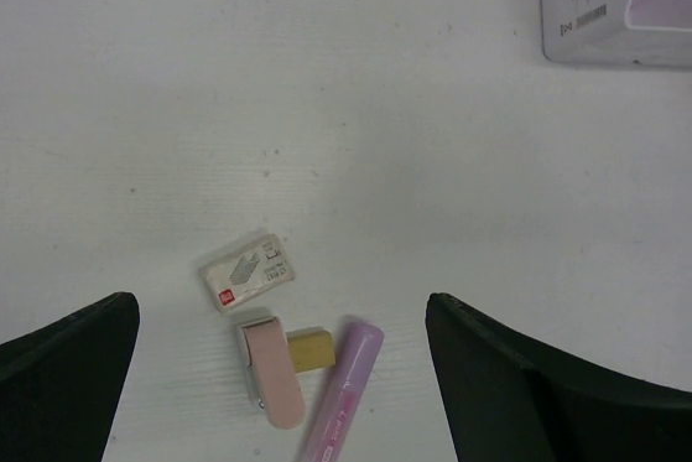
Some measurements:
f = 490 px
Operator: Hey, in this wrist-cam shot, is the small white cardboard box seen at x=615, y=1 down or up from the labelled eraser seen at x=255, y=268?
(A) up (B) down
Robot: (A) up
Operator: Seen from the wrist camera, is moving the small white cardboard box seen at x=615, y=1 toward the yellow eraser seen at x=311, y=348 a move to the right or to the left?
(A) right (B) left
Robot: (B) left
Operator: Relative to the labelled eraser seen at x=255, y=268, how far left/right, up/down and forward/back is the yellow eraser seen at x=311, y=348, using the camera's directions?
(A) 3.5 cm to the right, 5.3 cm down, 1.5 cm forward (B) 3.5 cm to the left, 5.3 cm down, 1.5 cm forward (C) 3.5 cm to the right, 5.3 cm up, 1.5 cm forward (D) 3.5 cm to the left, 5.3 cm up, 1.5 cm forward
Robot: (A) 3.5 cm to the right, 5.3 cm down, 1.5 cm forward
